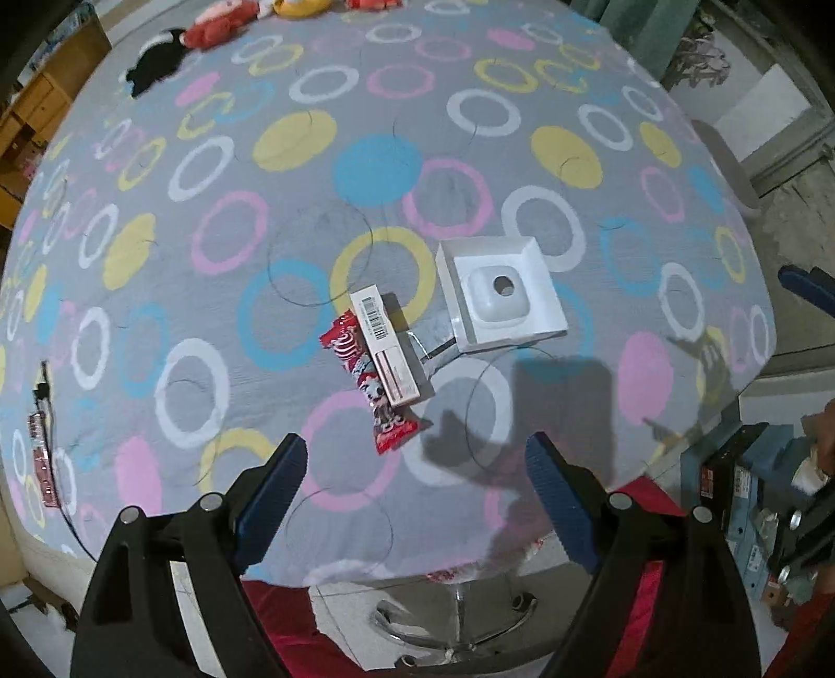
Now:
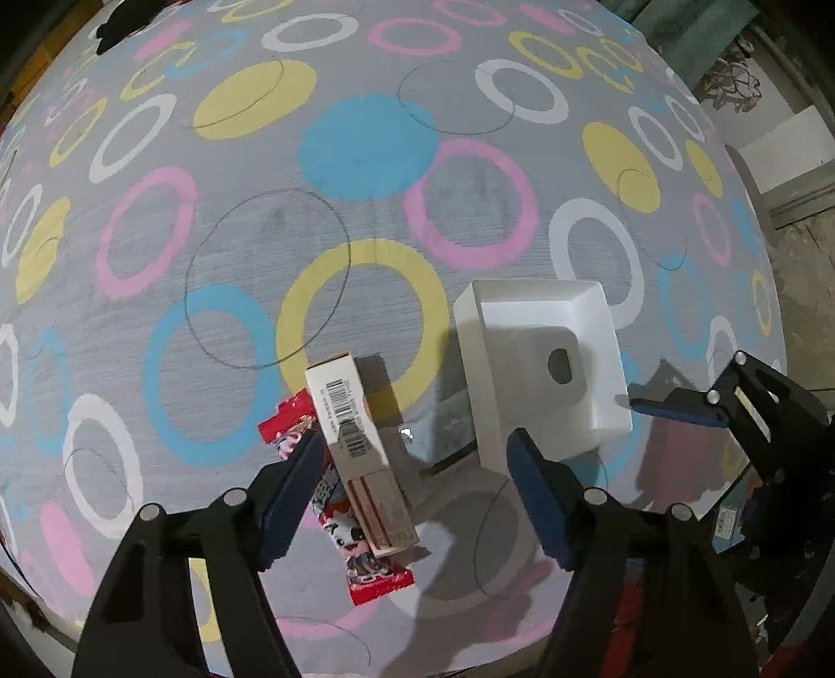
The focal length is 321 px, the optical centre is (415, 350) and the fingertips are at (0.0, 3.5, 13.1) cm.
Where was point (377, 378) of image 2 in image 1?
[393, 306]
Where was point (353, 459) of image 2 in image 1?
[378, 341]
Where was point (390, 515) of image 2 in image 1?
[400, 374]
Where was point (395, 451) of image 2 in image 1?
[405, 344]
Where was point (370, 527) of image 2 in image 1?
[389, 386]
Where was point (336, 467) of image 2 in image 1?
[369, 349]
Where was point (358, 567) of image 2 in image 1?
[381, 416]
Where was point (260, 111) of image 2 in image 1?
[301, 150]
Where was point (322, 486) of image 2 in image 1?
[360, 362]
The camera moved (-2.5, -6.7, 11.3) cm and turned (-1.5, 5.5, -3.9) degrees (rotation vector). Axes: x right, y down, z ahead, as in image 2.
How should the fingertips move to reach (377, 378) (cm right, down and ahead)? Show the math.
Match in image 1: (393, 306)
Lens distortion: small
Corrected for the turn = (393, 306) rotated by (1.5, -5.5, 3.9) degrees = (365, 294)
Parallax in y = 294 - 378 = -84 px
Pixels from centre = 294 - 350 = -56 px
Depth = (focal length · move down - pixels from centre · move ahead) / parallax = (321 · (-6.7) - (-56) · 11.3) / (-84) = (-2150.7 - (-632.8)) / (-84) = -1517.9 / (-84) = 18.1 cm
Right of the camera = (x - centre x) · depth / focal length = (377 - 415) · 18.1 / 321 = -2.1 cm
Down from the camera = (y - centre y) · depth / focal length = (378 - 350) · 18.1 / 321 = 1.6 cm
Offset = (right, down, depth) - fingertips = (-2.1, 1.6, 18.1) - (0.0, 3.5, 13.1) = (-2.1, -1.9, 5.0) cm
If I closed now, would that point be between the fingertips? no
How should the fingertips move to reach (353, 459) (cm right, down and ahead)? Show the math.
Match in image 1: (378, 341)
Lens distortion: small
Corrected for the turn = (378, 341) rotated by (1.5, -5.5, 3.9) degrees = (347, 329)
Parallax in y = 329 - 459 = -130 px
Pixels from centre = 329 - 350 = -21 px
Depth = (focal length · move down - pixels from centre · move ahead) / parallax = (321 · (-6.7) - (-21) · 11.3) / (-130) = (-2150.7 - (-237.3)) / (-130) = -1913.4 / (-130) = 14.7 cm
Right of the camera ≈ -3.0 cm
Down from the camera ≈ 5.3 cm
Offset = (right, down, depth) - fingertips = (-3.0, 5.3, 14.7) - (0.0, 3.5, 13.1) = (-3.0, 1.8, 1.6) cm
If I closed now, would that point be between the fingertips? no
